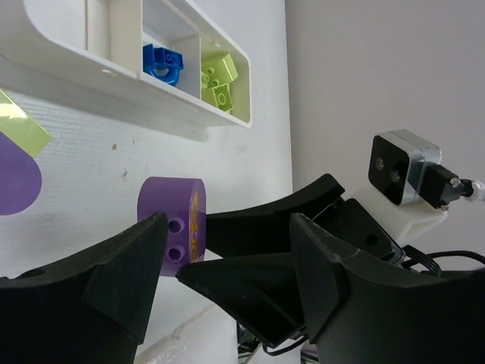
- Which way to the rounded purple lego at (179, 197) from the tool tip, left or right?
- Left
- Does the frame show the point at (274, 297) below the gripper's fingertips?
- Yes
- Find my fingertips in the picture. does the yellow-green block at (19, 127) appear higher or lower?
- Higher
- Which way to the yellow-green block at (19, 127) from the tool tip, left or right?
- Left
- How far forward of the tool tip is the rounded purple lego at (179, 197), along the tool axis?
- 18 millimetres
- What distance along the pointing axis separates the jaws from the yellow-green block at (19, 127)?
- 51 millimetres
